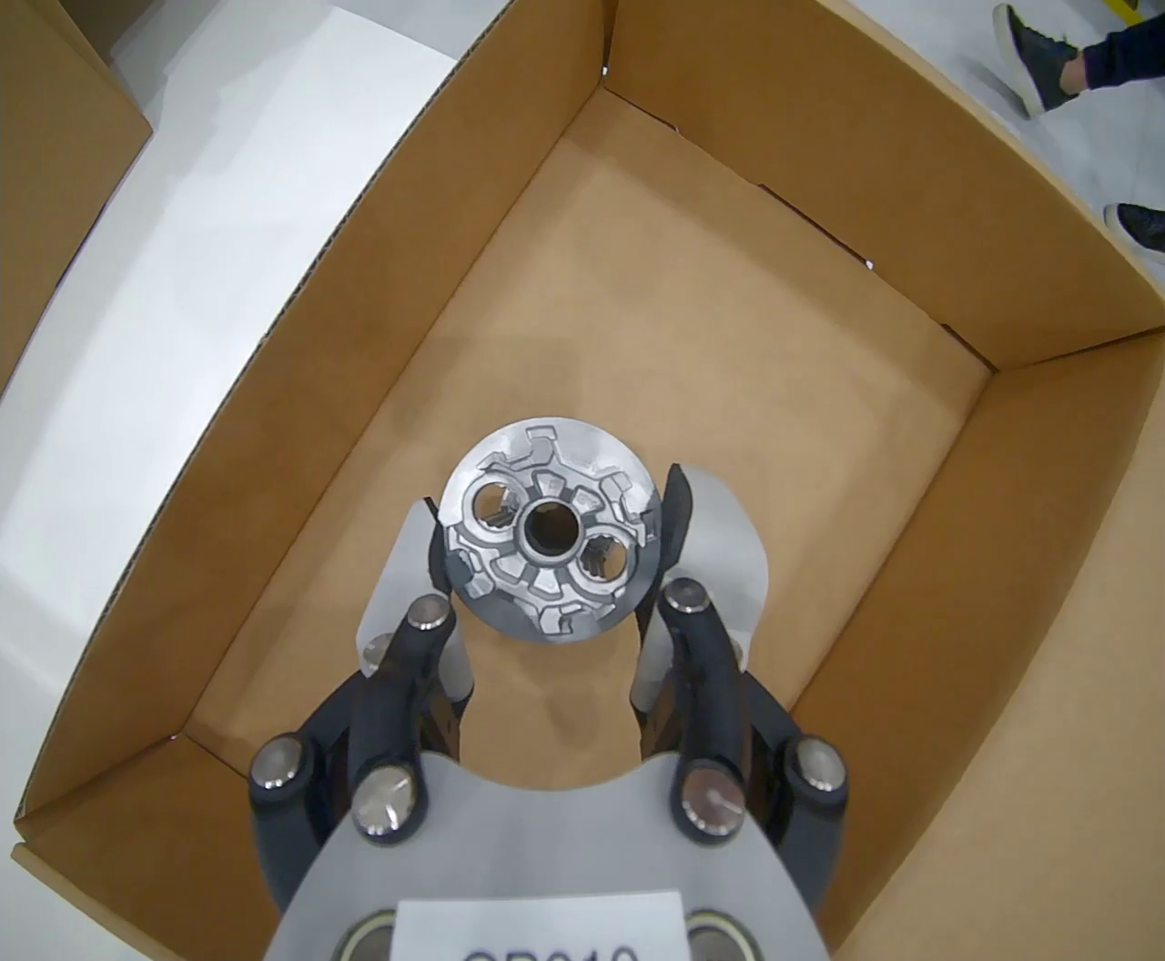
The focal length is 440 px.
For the round grey metal hub, the width is 52mm.
The round grey metal hub appears at a camera distance of 107mm.
